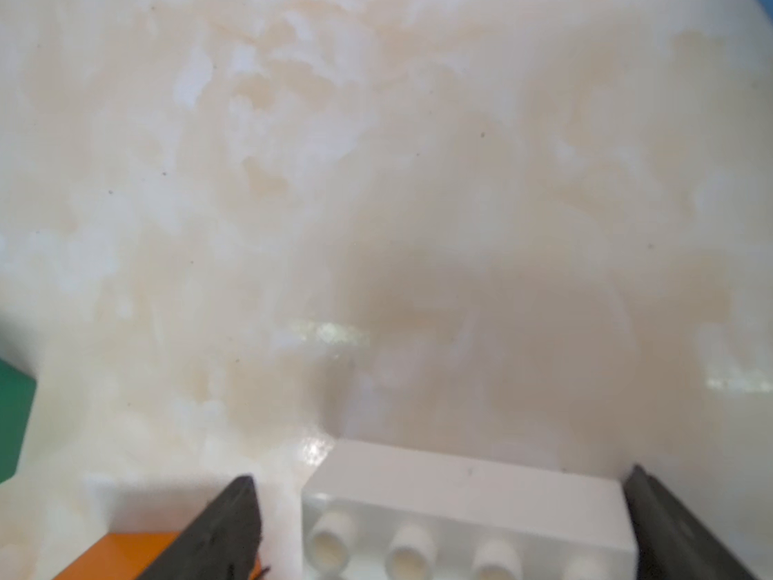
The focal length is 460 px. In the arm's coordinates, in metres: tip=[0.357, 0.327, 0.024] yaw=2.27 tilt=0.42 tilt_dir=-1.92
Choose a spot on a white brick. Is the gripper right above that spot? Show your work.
White brick: pixel (463, 565)
Where the gripper would land: (447, 513)
Offset right in the picture ≈ 0.004 m
Offset up in the picture ≈ -0.002 m
Picture right, in the arm's axes = (cos(yaw), sin(yaw)) = (cos(2.27), sin(2.27)) = (-0.644, 0.765)
Picture up, in the arm's axes = (-sin(yaw), cos(yaw)) = (-0.765, -0.644)
Move = offset right * picture right + offset up * picture up = 0.004 * (-0.644, 0.765) + (-0.002) * (-0.765, -0.644) = (-0.001, 0.004) m
New position = tip + move = (0.357, 0.327) + (-0.001, 0.004) = (0.356, 0.331) m
Distance to move = sqrt((-0.001)^2 + 0.004^2) = 0.004 m
Lined up (within 0.02 m)? 0.004 < 0.02, so yes
